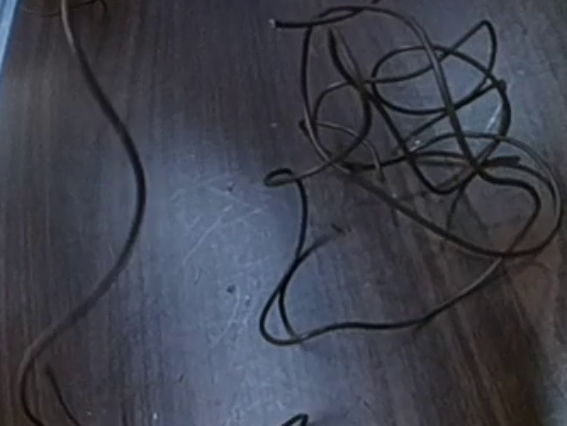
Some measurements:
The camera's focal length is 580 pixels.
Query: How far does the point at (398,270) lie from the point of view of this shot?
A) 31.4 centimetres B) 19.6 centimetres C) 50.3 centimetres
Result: B)
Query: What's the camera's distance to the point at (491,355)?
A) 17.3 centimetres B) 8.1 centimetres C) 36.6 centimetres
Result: A)
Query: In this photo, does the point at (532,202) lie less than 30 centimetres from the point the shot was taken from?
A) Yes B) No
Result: A)
